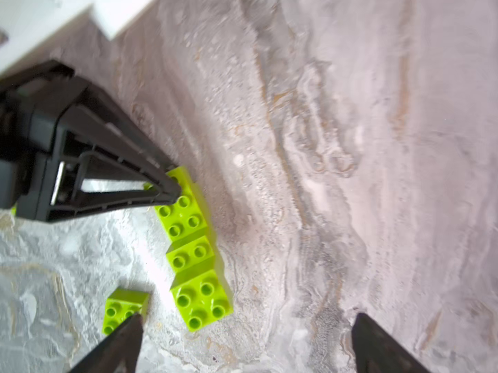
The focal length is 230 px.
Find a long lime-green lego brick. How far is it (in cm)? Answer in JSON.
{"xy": [200, 288], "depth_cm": 14.5}
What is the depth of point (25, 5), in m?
0.105
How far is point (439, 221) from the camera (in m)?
0.237
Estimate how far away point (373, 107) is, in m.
0.220
